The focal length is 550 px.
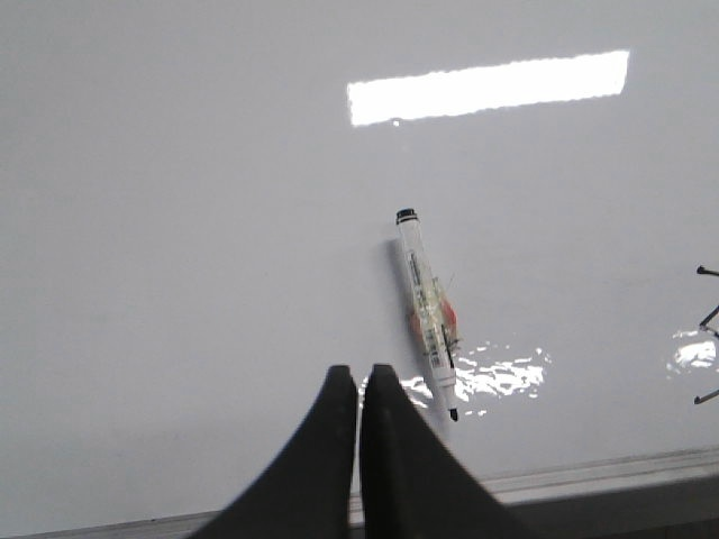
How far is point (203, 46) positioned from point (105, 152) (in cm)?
10.8

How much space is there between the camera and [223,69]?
1.366ft

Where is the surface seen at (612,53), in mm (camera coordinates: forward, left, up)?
(445, -201, 154)

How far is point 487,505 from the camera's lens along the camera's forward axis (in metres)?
0.07

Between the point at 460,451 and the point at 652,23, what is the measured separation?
0.37 m

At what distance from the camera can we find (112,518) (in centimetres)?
33.1

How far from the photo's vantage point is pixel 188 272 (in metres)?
0.37

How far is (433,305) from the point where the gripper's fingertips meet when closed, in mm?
244

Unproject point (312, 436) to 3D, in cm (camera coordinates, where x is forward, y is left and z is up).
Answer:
(8.5, 0.7, -2.9)

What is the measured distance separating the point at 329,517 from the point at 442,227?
0.34 meters

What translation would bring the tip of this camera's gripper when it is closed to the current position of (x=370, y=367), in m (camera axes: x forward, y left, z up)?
(0.250, -0.007, -0.047)

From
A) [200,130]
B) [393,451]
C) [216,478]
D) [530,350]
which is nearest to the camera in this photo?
[393,451]

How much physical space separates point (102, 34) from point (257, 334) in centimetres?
25.3

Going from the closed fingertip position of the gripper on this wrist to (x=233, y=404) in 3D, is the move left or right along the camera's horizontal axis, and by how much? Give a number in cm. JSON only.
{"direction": "left", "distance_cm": 8.0}

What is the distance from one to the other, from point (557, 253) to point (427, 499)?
355mm

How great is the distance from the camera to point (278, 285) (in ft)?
1.23

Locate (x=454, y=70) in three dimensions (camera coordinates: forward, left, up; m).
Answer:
(0.431, -0.073, 0.137)

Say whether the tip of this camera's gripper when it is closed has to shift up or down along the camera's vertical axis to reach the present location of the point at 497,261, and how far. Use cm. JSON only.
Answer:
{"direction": "up", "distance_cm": 2.3}

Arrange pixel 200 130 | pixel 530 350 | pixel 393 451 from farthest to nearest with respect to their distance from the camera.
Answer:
pixel 200 130
pixel 530 350
pixel 393 451

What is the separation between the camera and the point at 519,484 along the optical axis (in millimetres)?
353

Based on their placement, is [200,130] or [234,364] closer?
[234,364]

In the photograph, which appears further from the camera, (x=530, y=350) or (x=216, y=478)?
(x=530, y=350)

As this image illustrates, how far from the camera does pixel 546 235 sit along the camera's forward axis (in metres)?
0.40

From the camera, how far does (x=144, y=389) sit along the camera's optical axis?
1.154 ft

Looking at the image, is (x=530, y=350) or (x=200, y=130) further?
(x=200, y=130)

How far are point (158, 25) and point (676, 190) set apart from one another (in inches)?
16.02

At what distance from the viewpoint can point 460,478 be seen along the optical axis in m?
0.07
